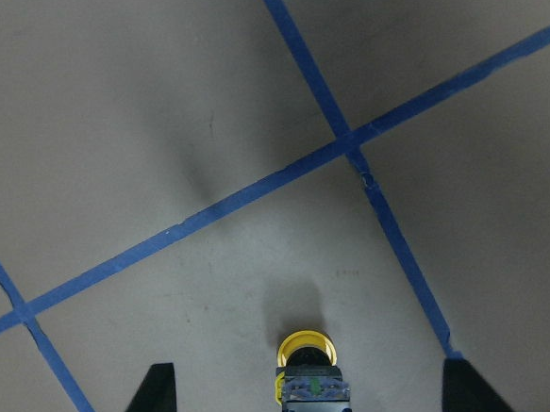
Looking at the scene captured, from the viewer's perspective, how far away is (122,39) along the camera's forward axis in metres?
0.27

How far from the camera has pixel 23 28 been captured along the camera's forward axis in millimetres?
269

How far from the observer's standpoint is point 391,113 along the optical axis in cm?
27.7

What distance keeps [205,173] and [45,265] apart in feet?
0.41

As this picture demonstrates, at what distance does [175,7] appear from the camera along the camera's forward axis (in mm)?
268

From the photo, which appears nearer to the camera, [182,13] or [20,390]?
[182,13]

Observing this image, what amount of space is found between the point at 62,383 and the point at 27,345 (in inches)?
1.40

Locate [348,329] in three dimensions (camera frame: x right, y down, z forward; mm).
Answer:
(50, 84, 296)

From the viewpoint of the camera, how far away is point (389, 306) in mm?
294

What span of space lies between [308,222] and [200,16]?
0.14m

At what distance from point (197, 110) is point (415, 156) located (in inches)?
5.56

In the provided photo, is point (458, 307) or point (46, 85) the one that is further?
point (458, 307)

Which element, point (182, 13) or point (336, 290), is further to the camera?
point (336, 290)

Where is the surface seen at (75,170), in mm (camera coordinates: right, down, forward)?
(-128, -23, 281)

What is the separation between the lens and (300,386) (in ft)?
0.77

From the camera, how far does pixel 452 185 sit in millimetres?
283

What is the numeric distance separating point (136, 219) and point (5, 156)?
92 mm

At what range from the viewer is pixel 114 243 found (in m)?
0.29

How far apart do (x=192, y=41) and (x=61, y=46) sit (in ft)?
0.27

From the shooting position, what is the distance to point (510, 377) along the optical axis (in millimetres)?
301

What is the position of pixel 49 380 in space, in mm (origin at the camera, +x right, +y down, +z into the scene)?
(-156, 121, 299)
